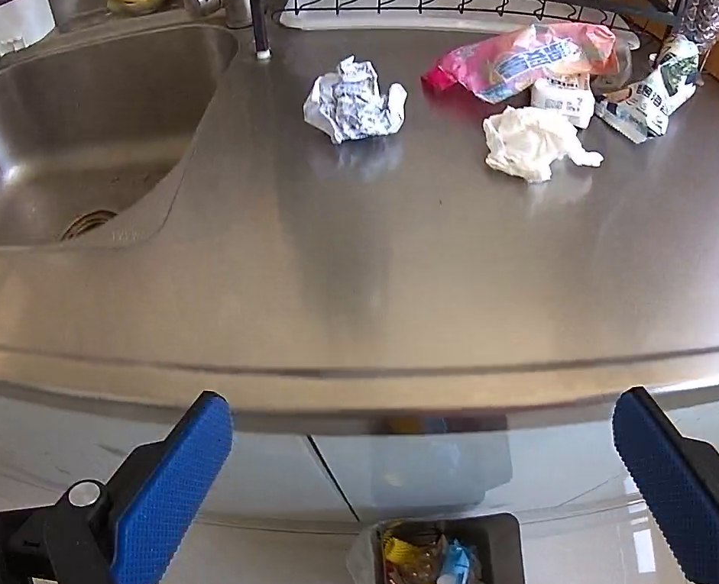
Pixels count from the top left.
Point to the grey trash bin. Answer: x=502, y=580
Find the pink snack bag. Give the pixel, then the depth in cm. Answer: x=525, y=61, 31.2 centimetres
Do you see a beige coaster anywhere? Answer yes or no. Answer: No
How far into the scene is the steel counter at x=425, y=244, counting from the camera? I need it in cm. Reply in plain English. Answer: The image puts the steel counter at x=425, y=244 at a depth of 26.1 centimetres.
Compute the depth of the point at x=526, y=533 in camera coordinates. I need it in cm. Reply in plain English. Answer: The image puts the point at x=526, y=533 at a depth of 83.0 centimetres.
